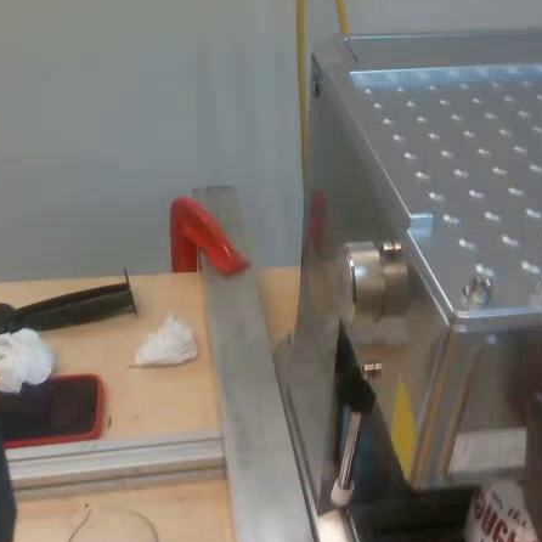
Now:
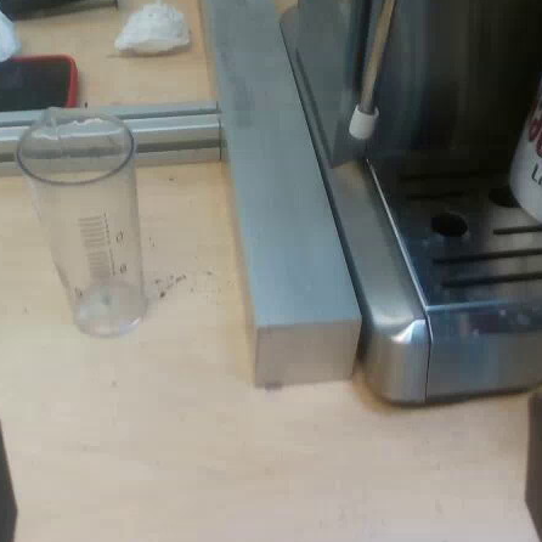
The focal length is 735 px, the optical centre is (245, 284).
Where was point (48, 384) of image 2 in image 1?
out of view
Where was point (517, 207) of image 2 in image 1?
out of view
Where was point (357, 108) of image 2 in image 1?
[337, 482]
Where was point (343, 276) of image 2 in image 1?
out of view
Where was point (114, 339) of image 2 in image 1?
out of view
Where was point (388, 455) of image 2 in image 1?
out of view
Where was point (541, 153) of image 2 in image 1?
[485, 532]
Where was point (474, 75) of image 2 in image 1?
hidden
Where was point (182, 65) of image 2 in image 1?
[191, 376]
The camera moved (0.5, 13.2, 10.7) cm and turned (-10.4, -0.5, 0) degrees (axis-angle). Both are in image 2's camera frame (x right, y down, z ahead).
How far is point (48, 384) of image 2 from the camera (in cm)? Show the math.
Match in image 1: out of view, so can't triangulate
Estimated depth ≈ 38.4 cm
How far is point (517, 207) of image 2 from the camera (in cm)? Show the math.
Match in image 1: out of view, so can't triangulate
Estimated depth ≈ 39.3 cm
